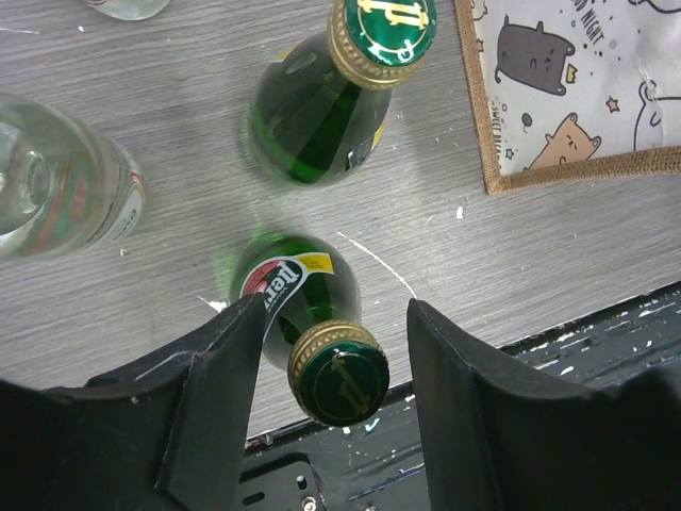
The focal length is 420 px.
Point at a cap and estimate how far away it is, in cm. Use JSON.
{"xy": [338, 377], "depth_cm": 10.9}
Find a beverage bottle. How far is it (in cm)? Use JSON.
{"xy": [320, 101], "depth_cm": 15.0}
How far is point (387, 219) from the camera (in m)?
0.306
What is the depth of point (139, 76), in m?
0.259
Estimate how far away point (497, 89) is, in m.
0.294
